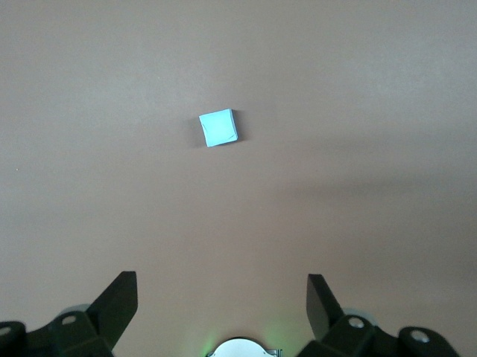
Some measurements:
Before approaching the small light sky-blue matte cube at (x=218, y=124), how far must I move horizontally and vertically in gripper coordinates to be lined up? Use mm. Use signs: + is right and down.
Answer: (-33, -136)
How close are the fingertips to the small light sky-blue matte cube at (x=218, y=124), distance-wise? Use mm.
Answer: 418
